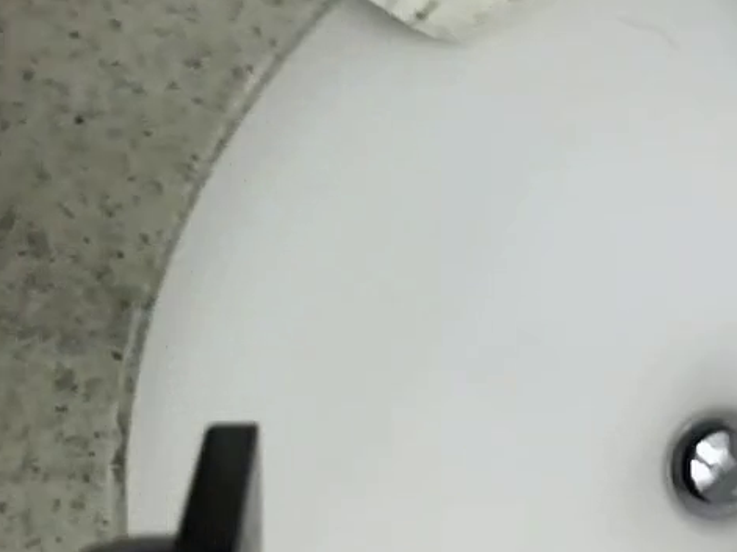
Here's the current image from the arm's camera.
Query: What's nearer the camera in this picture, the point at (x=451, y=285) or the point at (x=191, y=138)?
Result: point at (x=191, y=138)
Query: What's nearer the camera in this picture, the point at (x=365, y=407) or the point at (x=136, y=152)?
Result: point at (x=136, y=152)
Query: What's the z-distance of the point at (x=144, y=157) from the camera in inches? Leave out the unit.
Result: 14.6
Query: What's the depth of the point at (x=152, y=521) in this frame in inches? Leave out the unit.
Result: 15.3
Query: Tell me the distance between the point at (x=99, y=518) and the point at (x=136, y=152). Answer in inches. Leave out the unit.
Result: 4.8
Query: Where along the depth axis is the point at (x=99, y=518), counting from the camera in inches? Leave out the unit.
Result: 14.7
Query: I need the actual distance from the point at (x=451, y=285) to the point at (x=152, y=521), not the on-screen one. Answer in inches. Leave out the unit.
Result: 5.8
